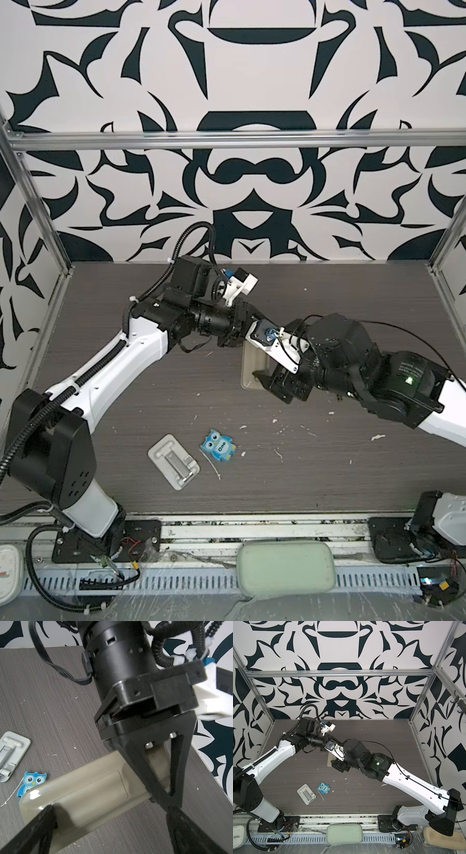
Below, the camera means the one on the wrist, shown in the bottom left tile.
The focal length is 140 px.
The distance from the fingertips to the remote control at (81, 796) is 0.024 metres.
